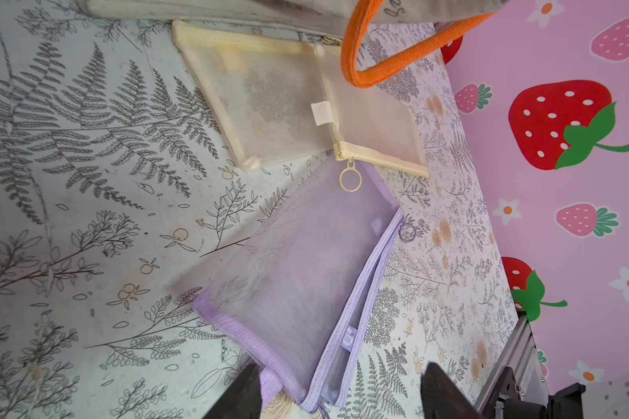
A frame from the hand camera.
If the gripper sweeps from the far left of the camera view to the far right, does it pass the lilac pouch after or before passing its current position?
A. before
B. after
A
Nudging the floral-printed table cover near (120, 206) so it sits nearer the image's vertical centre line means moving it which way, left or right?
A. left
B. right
B
